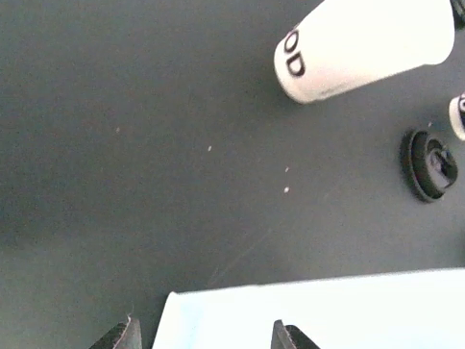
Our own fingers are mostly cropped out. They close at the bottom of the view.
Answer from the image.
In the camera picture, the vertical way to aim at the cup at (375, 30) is up.
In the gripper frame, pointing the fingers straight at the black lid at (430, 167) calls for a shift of 24.9 cm to the right and 6.4 cm down.
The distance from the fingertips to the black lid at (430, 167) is 41.9 cm.
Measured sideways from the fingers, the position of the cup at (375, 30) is 10.8 cm to the right.
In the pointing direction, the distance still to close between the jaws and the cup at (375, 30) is 20.0 cm.
